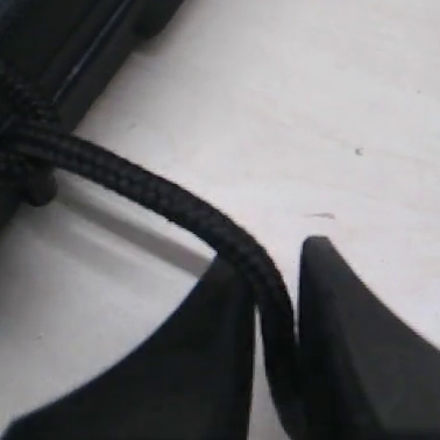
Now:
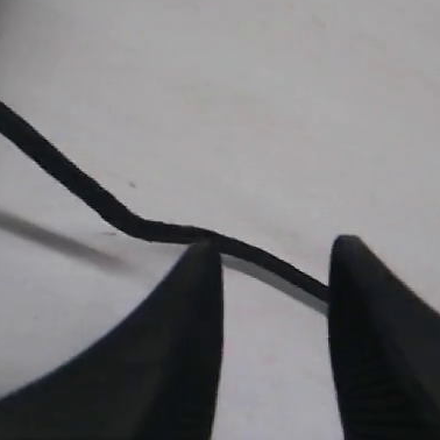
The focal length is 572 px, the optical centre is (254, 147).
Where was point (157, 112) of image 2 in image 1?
[397, 55]
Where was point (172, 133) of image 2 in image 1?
[418, 83]
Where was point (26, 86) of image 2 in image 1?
[230, 26]
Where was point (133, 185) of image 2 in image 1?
[361, 154]
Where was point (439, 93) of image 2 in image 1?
out of view
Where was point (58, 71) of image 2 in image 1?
[269, 6]
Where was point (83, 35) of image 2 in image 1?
out of view
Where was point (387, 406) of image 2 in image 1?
on the gripper
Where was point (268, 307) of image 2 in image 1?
out of view
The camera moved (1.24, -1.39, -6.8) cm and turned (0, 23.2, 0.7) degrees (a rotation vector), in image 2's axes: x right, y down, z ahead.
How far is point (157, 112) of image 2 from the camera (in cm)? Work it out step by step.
Same point in image 1: (397, 55)
Lens distortion: small
Without the rotation = (397, 55) rotated by (0, -23.2, -0.7) degrees = (161, 56)
Parallax in y = 56 − 112 = -56 px
Pixels from centre = 56 − 147 = -91 px
Depth = (focal length × move down − pixels from centre × move ahead) / parallax = (572 × (-1.39) − (-91) × (-6.8)) / (-56) = (-795.08 − 618.8) / (-56) = -1413.88 / (-56) = 25.2 cm
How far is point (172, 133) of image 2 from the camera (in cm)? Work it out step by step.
Same point in image 1: (418, 83)
Lens distortion: small
Without the rotation = (418, 83) rotated by (0, -23.2, -0.7) degrees = (181, 84)
Parallax in y = 84 − 133 = -49 px
Pixels from centre = 84 − 147 = -63 px
Depth = (focal length × move down − pixels from centre × move ahead) / parallax = (572 × (-1.39) − (-63) × (-6.8)) / (-49) = (-795.08 − 428.4) / (-49) = -1223.48 / (-49) = 25.0 cm
